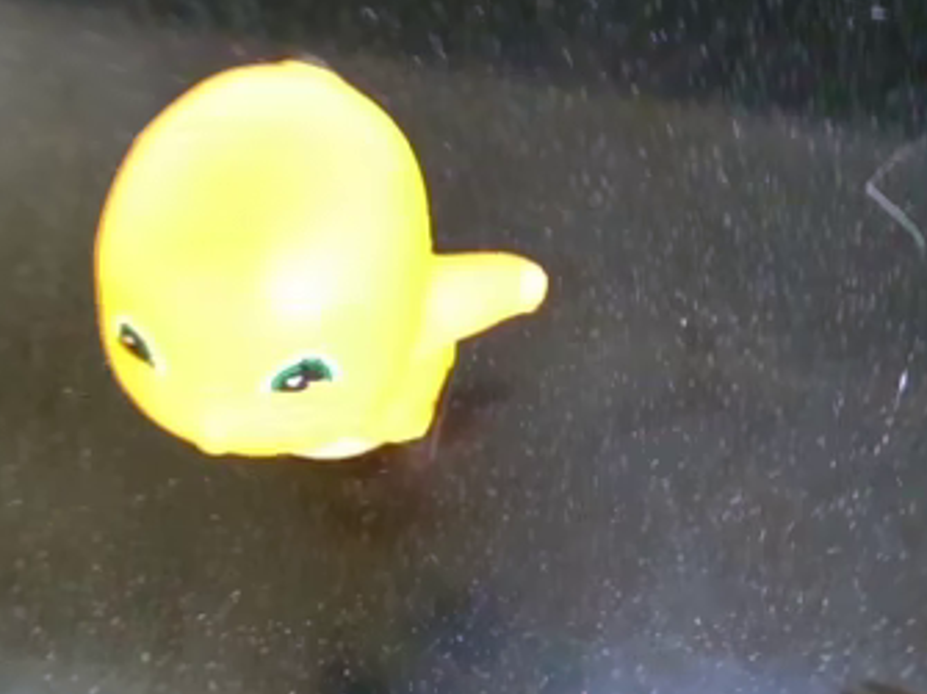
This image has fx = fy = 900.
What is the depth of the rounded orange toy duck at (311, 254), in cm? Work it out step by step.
Physical span ~ 6.4 cm
Edge pixels: (151, 415), (411, 155)
Span in pixels = sqrt((411 - 151)**2 + (415 - 155)**2) = 368 px
Distance = focal length * physical span / span in pixels = 900 * 6.4 / 368 = 15.7 cm
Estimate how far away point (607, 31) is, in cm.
28.9
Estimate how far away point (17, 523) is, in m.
0.281
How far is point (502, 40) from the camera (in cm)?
29.2
